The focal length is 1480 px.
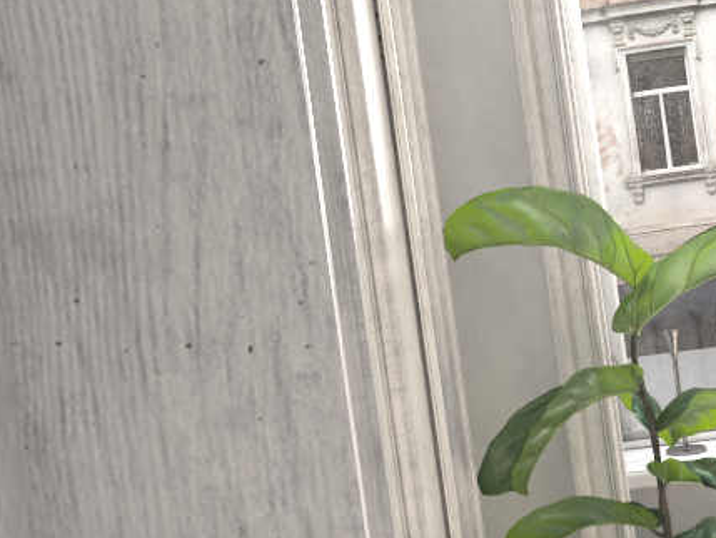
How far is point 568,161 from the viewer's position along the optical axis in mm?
3175

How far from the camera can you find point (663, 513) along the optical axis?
8.98 feet

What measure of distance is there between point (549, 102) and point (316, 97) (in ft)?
6.36

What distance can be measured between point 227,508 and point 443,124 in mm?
2996

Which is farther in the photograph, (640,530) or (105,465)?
(640,530)

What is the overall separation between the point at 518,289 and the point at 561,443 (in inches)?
13.5

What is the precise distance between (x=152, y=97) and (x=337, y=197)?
1.08 m

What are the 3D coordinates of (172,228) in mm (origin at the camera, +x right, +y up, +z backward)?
(-28, 6, -226)

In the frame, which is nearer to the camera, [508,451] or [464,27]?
[508,451]

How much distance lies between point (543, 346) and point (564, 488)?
0.31 meters

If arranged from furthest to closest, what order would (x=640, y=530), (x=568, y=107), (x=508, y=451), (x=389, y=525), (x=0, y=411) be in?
(x=640, y=530) > (x=568, y=107) > (x=508, y=451) > (x=389, y=525) > (x=0, y=411)

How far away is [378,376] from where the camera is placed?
2398mm

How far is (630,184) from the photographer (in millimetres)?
3684

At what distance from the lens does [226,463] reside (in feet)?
0.75

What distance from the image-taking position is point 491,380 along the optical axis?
3222 mm

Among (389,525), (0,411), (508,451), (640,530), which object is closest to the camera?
(0,411)

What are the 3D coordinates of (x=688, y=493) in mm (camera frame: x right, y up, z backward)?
(762, -518, -3487)

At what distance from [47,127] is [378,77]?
88.9 inches

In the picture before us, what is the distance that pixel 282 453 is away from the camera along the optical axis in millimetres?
227

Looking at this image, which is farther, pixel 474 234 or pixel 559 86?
pixel 559 86

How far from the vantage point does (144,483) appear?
0.75 ft

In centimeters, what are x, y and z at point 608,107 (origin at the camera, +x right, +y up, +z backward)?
(62, 40, -368)

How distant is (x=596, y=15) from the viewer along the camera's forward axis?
366 cm
